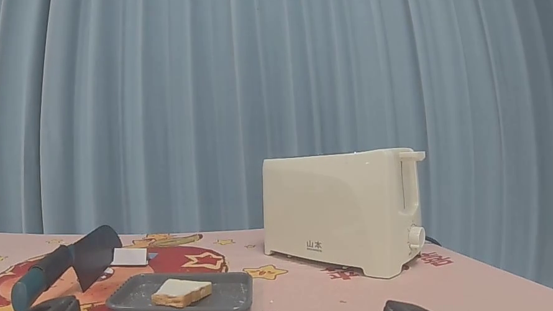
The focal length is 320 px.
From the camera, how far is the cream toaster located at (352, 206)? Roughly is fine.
The camera is 40 centimetres from the cream toaster located at (352, 206).
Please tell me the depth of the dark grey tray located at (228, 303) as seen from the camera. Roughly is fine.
Roughly 33 centimetres from the viewpoint.
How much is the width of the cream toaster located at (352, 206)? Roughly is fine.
Approximately 15 centimetres.
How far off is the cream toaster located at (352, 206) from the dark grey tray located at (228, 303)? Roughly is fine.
It comes to 20 centimetres.
